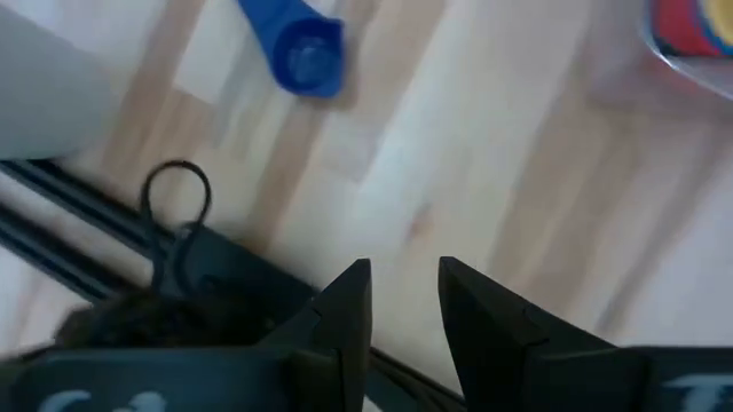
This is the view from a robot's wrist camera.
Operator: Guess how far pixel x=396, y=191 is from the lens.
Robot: Depth: 25.7 cm.
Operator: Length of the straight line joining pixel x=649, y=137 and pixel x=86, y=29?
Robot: Looks like 42.9 cm.
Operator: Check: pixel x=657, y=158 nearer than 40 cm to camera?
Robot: yes
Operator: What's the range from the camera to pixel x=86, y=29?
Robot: Maybe 30.5 cm.
